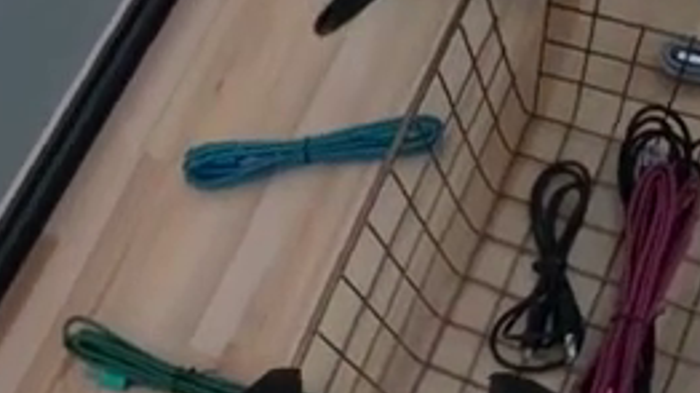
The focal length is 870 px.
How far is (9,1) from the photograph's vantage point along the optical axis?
70.61 inches

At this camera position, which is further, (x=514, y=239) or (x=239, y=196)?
(x=239, y=196)

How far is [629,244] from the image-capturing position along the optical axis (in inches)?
18.74

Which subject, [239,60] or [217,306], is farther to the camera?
[239,60]

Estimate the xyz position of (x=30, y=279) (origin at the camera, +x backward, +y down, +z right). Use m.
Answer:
(-0.558, 0.054, -0.209)

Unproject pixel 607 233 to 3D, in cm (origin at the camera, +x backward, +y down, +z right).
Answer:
(-50.9, 2.3, 15.0)

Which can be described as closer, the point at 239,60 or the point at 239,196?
the point at 239,196

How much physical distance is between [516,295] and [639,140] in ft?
0.382

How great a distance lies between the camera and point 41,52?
1.721 m

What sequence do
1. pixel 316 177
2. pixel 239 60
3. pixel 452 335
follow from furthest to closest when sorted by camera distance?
pixel 239 60 → pixel 316 177 → pixel 452 335

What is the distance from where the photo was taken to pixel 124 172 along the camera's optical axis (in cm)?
58.0

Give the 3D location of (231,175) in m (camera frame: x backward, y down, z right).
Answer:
(-0.559, -0.013, -0.077)

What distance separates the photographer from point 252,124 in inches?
22.80

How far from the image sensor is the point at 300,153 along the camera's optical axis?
1.820 ft

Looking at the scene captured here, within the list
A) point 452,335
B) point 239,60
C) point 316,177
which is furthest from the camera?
point 239,60

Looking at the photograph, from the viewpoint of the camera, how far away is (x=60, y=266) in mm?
559

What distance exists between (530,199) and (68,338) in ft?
0.966

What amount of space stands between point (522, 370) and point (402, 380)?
0.068 metres

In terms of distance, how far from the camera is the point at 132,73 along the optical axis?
61.3 cm

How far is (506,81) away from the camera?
0.561m

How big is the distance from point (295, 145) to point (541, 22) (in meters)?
0.179

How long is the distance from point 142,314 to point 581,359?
0.869 ft

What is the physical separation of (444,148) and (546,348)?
14.2cm
